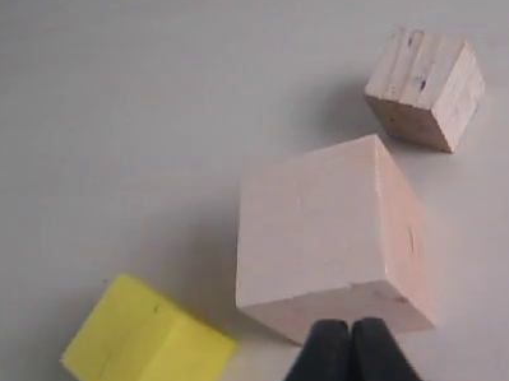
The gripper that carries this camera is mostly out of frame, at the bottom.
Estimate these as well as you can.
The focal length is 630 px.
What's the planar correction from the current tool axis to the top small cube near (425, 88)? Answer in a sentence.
I'd say 4.9 centimeters to the right and 0.3 centimeters up.
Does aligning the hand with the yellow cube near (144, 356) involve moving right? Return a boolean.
False
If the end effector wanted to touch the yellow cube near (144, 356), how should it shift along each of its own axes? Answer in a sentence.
In the end effector's own frame, reaching the yellow cube near (144, 356) takes a move of 10.8 centimeters to the left, 13.2 centimeters down and 19.4 centimeters forward.
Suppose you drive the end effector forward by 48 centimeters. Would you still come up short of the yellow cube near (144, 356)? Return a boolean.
False
